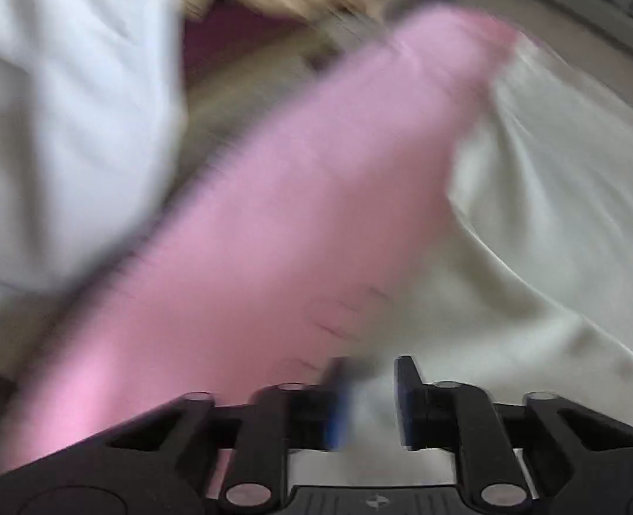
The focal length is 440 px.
Between the point at (135, 259) and the pink garment at (281, 201), the lens is nearest to the point at (135, 259).
Subtracting the depth of the point at (126, 55) from that of the cream sheet at (580, 232) gives 8.7 centimeters.
The z-distance from the camera to the point at (321, 83) is 29.8 centimeters.
